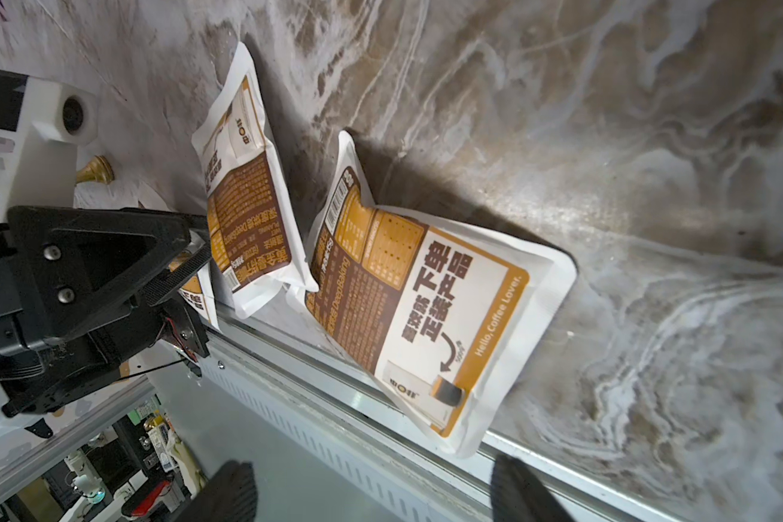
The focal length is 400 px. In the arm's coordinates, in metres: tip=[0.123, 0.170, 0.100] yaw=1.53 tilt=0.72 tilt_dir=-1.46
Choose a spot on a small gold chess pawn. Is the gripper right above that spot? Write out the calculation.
Small gold chess pawn: pixel (97, 171)
Spot straight below the gripper: (522, 305)
Error right in the picture ≈ -0.434 m
Error up in the picture ≈ -0.065 m (measured in the arm's xy plane; from this camera angle, the point appears above the landing spot)
Picture right, in the arm's axes = (cos(yaw), sin(yaw)) = (cos(1.53), sin(1.53)) = (0.041, 0.999)
Picture up, in the arm's axes = (-sin(yaw), cos(yaw)) = (-0.999, 0.041)
Move = error right · picture right + error up · picture up = -0.434 · (0.041, 0.999) + (-0.065) · (-0.999, 0.041) = (0.047, -0.436) m
Target = tip + move = (0.123, 0.170) + (0.047, -0.436) = (0.170, -0.266) m
Distance to move = √(0.047² + (-0.436)²) = 0.439 m
Lined up (within 0.02 m)? 0.439 ≥ 0.02, so no
